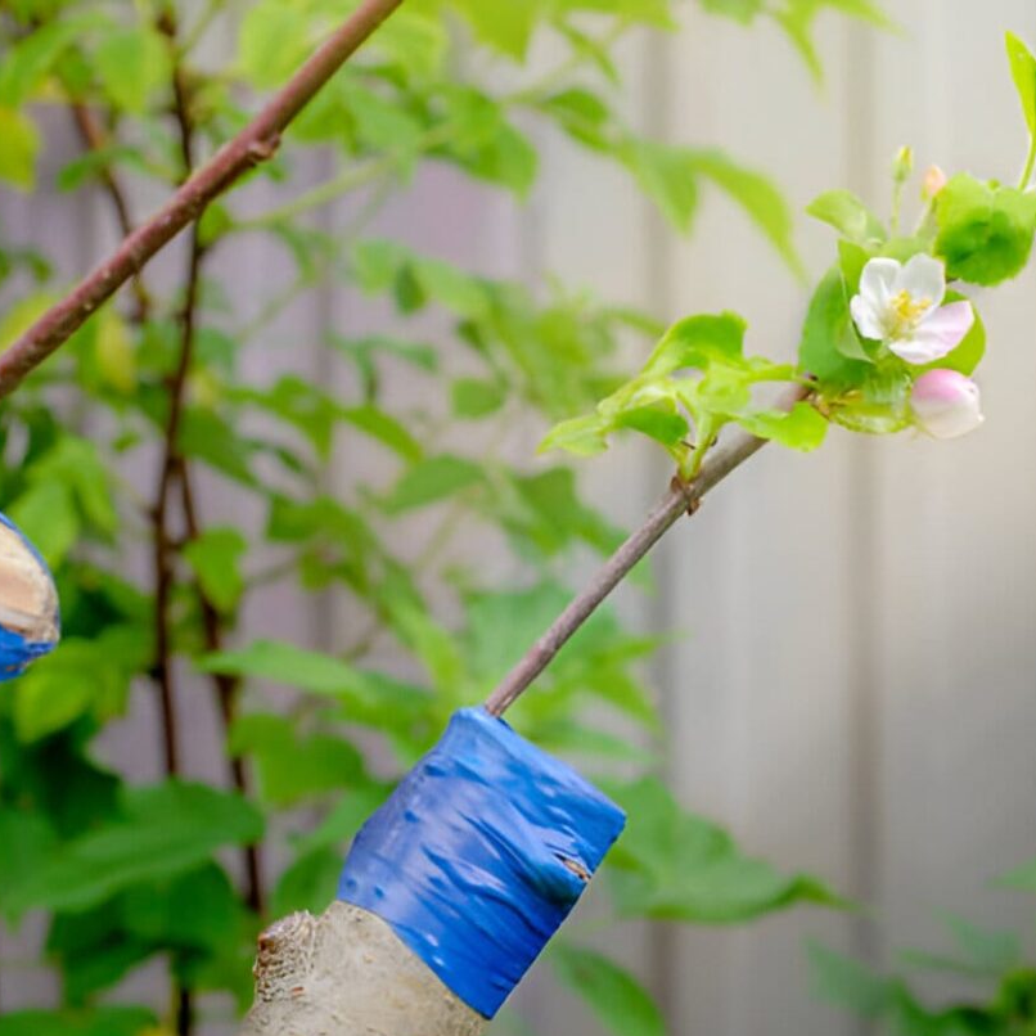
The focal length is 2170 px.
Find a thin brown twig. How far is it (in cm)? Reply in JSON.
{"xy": [629, 559], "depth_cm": 54.3}
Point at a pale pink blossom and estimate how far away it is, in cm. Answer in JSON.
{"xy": [910, 309], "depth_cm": 54.2}
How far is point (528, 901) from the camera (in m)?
0.550
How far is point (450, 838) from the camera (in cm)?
55.2
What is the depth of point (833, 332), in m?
0.550
